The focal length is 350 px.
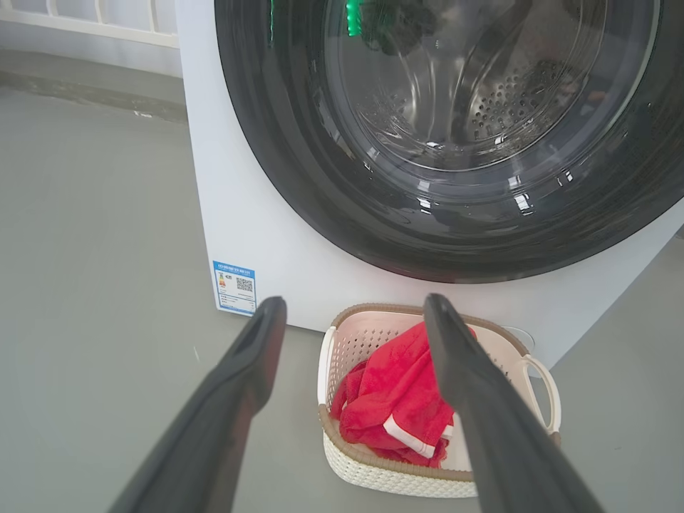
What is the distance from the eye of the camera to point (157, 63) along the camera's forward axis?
3.885 feet

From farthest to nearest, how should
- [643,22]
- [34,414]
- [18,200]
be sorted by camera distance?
[18,200]
[34,414]
[643,22]

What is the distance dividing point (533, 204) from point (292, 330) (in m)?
0.432

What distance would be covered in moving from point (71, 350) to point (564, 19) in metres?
0.758

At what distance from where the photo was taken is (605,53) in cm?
34.5

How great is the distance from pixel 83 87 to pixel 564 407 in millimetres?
1510

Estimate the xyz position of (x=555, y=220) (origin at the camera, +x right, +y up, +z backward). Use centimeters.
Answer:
(26.6, 4.5, -41.5)

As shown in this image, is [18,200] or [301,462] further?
[18,200]

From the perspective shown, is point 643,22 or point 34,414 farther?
point 34,414

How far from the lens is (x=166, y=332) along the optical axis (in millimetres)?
565

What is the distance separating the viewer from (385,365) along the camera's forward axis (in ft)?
1.622

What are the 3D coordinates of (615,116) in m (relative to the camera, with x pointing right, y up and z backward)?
(0.304, 0.156, -0.365)

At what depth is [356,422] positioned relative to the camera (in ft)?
1.470

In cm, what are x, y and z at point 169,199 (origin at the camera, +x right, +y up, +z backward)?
(-39.8, 13.3, -81.9)

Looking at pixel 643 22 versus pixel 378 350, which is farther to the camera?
pixel 378 350

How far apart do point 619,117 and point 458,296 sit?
0.301 meters

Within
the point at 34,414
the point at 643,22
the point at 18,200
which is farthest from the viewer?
the point at 18,200

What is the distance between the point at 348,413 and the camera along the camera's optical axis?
1.498ft

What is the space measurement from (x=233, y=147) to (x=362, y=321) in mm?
298

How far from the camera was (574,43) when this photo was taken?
1.152 ft

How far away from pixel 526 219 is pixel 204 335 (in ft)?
1.692

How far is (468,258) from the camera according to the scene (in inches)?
17.77

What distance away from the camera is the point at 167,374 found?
0.511 m
